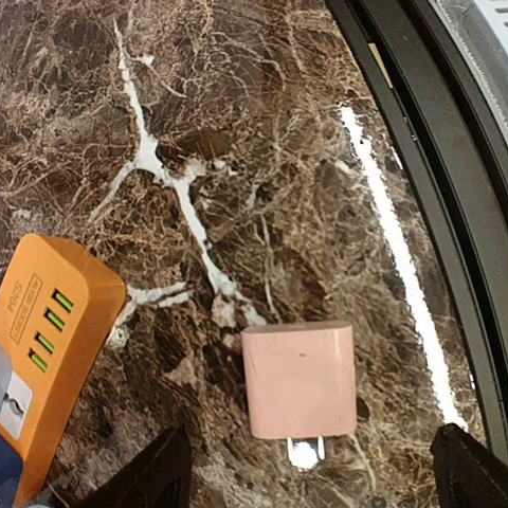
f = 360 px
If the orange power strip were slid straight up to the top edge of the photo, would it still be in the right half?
no
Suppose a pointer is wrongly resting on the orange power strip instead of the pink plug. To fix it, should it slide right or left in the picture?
right
